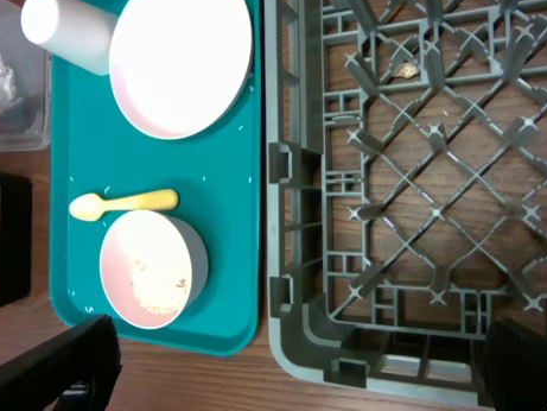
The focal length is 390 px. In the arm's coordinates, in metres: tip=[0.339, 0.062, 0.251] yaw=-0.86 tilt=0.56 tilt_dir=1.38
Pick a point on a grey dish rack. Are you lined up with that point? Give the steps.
Grey dish rack: at (389, 364)
Where the gripper would land: (407, 237)
Offset right in the picture ~ -0.004 m
Offset up in the picture ~ -0.081 m
Picture right, in the arm's axes = (cos(yaw), sin(yaw)) = (cos(-0.86), sin(-0.86)) = (0.652, -0.758)
Picture up, in the arm's axes = (-sin(yaw), cos(yaw)) = (0.758, 0.652)
Move = offset right * picture right + offset up * picture up = -0.004 * (0.652, -0.758) + (-0.081) * (0.758, 0.652) = (-0.064, -0.050) m
Target = tip + move = (0.339, 0.062) + (-0.064, -0.050) = (0.275, 0.012) m
Length of the move = sqrt((-0.064)**2 + (-0.050)**2) = 0.081 m
Lined up (within 0.02 m)? 0.081 >= 0.02, so no
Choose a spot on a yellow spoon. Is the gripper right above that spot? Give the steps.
Yellow spoon: at (88, 207)
Where the gripper would land: (407, 237)
Offset right in the picture ~ -0.368 m
Offset up in the picture ~ 0.020 m
Picture right, in the arm's axes = (cos(yaw), sin(yaw)) = (cos(-0.86), sin(-0.86)) = (0.652, -0.758)
Picture up, in the arm's axes = (-sin(yaw), cos(yaw)) = (0.758, 0.652)
Move = offset right * picture right + offset up * picture up = -0.368 * (0.652, -0.758) + 0.020 * (0.758, 0.652) = (-0.225, 0.292) m
Target = tip + move = (0.339, 0.062) + (-0.225, 0.292) = (0.114, 0.354) m
Length of the move = sqrt((-0.225)**2 + 0.292**2) = 0.369 m
Lined up (within 0.02 m)? 0.369 >= 0.02, so no
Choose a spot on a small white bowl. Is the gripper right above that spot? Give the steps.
Small white bowl: at (150, 238)
Where the gripper would land: (407, 237)
Offset right in the picture ~ -0.265 m
Offset up in the picture ~ -0.011 m
Picture right, in the arm's axes = (cos(yaw), sin(yaw)) = (cos(-0.86), sin(-0.86)) = (0.652, -0.758)
Picture up, in the arm's axes = (-sin(yaw), cos(yaw)) = (0.758, 0.652)
Move = offset right * picture right + offset up * picture up = -0.265 * (0.652, -0.758) + (-0.011) * (0.758, 0.652) = (-0.181, 0.194) m
Target = tip + move = (0.339, 0.062) + (-0.181, 0.194) = (0.158, 0.256) m
Length of the move = sqrt((-0.181)**2 + 0.194**2) = 0.265 m
Lined up (within 0.02 m)? 0.265 >= 0.02, so no
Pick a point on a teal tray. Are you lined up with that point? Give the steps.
Teal tray: at (109, 160)
Where the gripper would land: (407, 237)
Offset right in the picture ~ -0.352 m
Offset up in the picture ~ 0.076 m
Picture right, in the arm's axes = (cos(yaw), sin(yaw)) = (cos(-0.86), sin(-0.86)) = (0.652, -0.758)
Picture up, in the arm's axes = (-sin(yaw), cos(yaw)) = (0.758, 0.652)
Move = offset right * picture right + offset up * picture up = -0.352 * (0.652, -0.758) + 0.076 * (0.758, 0.652) = (-0.172, 0.316) m
Target = tip + move = (0.339, 0.062) + (-0.172, 0.316) = (0.167, 0.378) m
Length of the move = sqrt((-0.172)**2 + 0.316**2) = 0.360 m
Lined up (within 0.02 m)? 0.360 >= 0.02, so no
